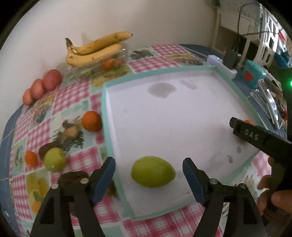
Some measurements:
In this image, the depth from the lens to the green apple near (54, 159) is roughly 12.5 centimetres.
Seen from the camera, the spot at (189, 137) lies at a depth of 16.8 centimetres.
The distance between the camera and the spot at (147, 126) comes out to 17.9 centimetres.
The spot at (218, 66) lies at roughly 27.6 centimetres from the camera.
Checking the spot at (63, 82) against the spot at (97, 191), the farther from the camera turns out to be the spot at (63, 82).
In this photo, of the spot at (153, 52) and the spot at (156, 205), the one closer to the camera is the spot at (156, 205).
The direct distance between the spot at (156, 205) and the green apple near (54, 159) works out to 16.5 centimetres.
